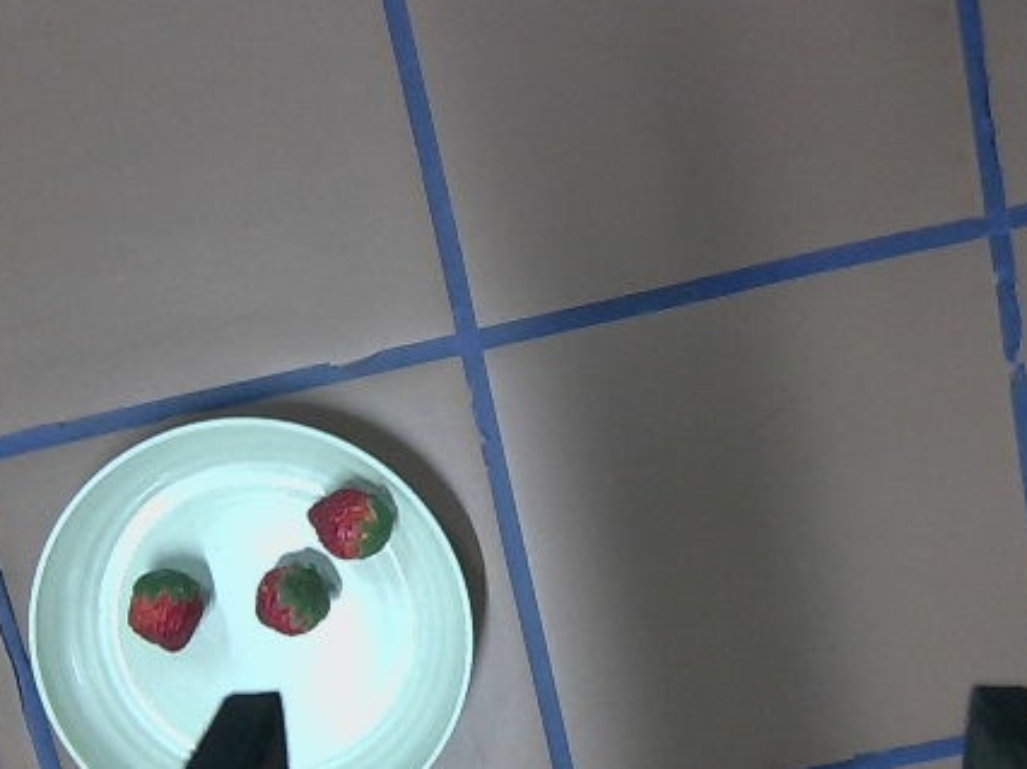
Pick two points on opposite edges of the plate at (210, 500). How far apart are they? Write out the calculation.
Physical size: about 19.9 cm
Opposite edges: (32, 588), (472, 665)
Apparent size = sqrt((472 - 32)^2 + (665 - 588)^2) = 447 px
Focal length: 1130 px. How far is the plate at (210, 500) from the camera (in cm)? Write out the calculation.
Distance = focal length * physical size / apparent size = 1130 * 19.9 / 447 = 50.3 cm
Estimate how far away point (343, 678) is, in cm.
52.3
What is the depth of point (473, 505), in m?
0.52
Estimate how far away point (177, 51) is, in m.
0.48
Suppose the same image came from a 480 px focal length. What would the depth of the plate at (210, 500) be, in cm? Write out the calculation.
Distance = focal length * physical size / apparent size = 480 * 19.9 / 447 = 21.4 cm
